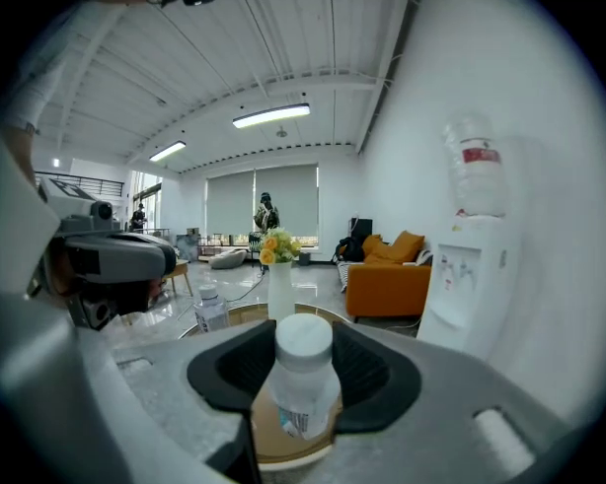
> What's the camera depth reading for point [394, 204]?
171 centimeters
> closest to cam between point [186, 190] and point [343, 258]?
point [343, 258]
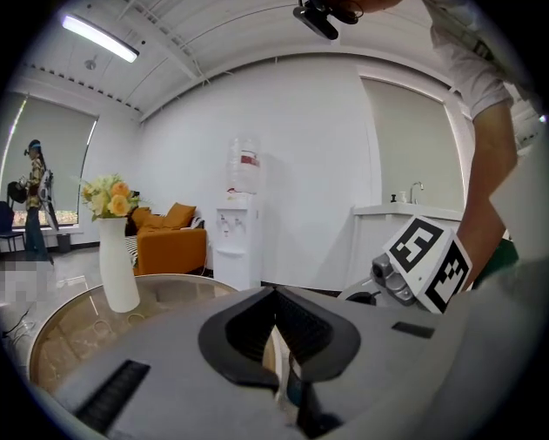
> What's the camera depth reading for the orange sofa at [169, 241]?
90 centimeters
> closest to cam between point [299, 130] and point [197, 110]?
point [299, 130]
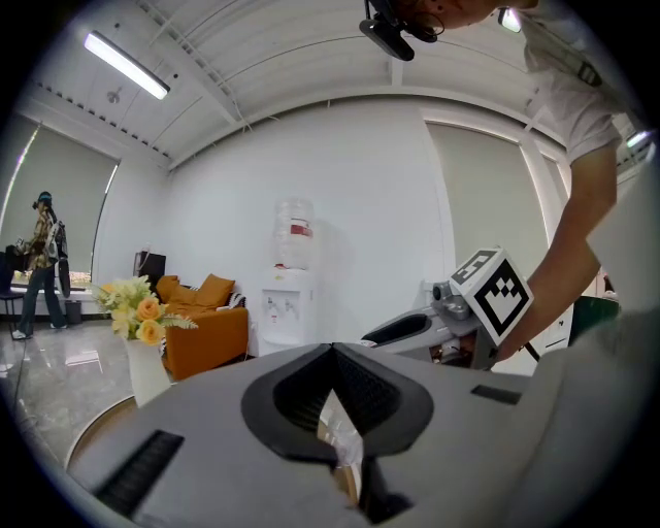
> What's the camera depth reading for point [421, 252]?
101 centimeters
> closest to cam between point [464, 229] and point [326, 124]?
point [464, 229]
